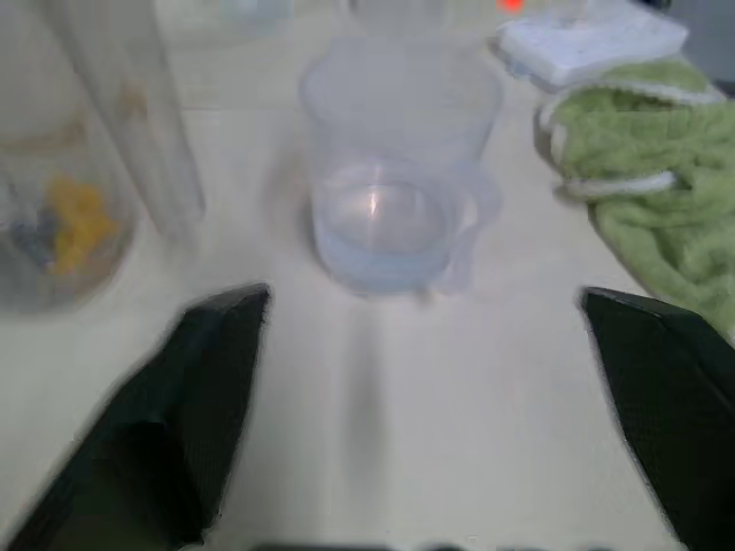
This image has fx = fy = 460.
Work out how far the surface at (51, 287) is from the camera's viewpoint. Measure in m.
About 0.244 m.
Camera distance of the surface at (293, 501), in m?
About 0.188 m.
Camera-to-surface at (463, 295) range, in m?
About 0.262 m.
Please report the distance between the lens and the surface at (570, 203). Measure in m.
About 0.317 m.
The surface at (664, 426) and the surface at (435, 308): which one is nearer to the camera?
The surface at (664, 426).
Along the viewing direction, how far away is the surface at (369, 503), in m?
About 0.190 m.
